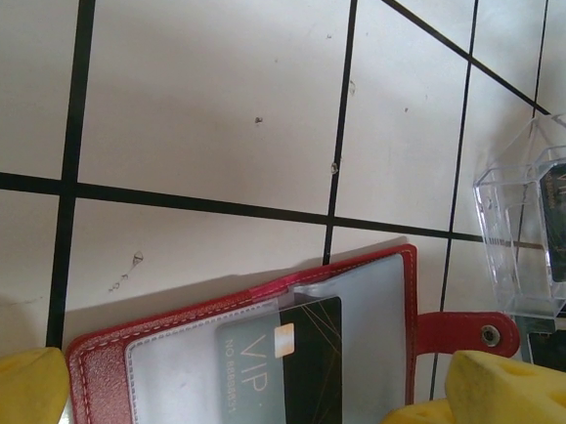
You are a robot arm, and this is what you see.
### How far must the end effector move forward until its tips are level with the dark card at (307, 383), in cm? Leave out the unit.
3.4

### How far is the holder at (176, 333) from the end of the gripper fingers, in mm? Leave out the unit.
31

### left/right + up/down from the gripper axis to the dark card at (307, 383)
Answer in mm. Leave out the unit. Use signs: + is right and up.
[+19, -44]

